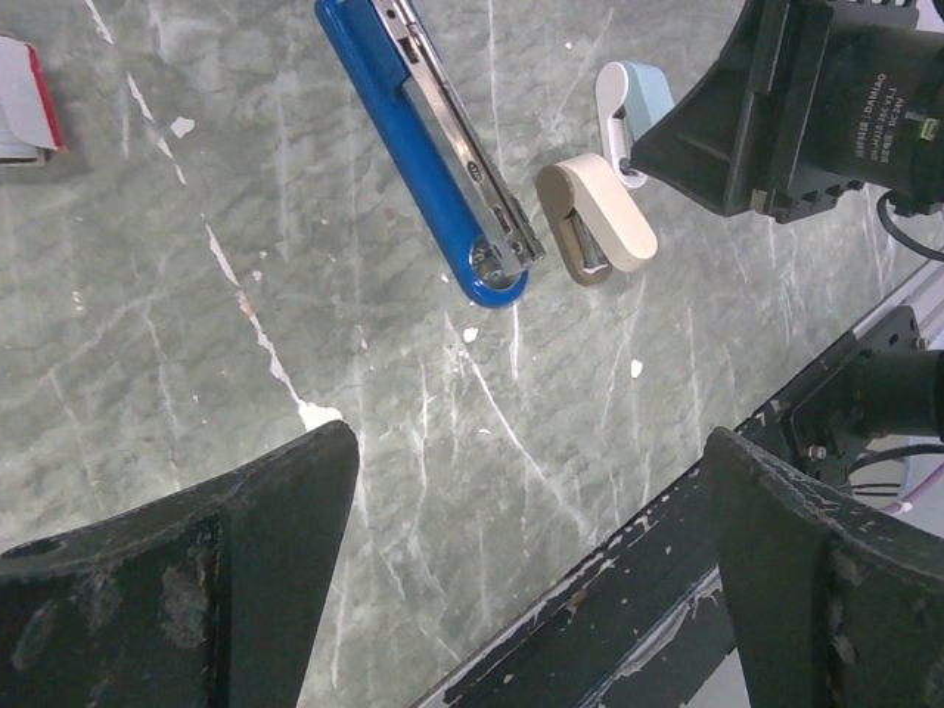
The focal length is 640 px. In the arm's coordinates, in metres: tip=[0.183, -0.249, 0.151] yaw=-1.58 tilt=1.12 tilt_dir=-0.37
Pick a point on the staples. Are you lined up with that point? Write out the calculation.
Staples: at (3, 95)
Going straight down, the gripper lands at: (335, 428)
Offset right in the image ≈ -0.114 m
Offset up in the image ≈ 0.101 m
Image right, in the arm's axes = (cos(yaw), sin(yaw)) = (cos(-1.58), sin(-1.58)) = (-0.009, -1.000)
Image up, in the arm's axes = (-sin(yaw), cos(yaw)) = (1.000, -0.009)
Move = offset right × image right + offset up × image up = -0.114 × (-0.009, -1.000) + 0.101 × (1.000, -0.009) = (0.102, 0.113) m
Target = tip + move = (0.183, -0.249) + (0.102, 0.113) = (0.285, -0.136) m
Distance to move = √(0.102² + 0.113²) = 0.152 m
Lined up (within 0.02 m)? 0.152 ≥ 0.02, so no
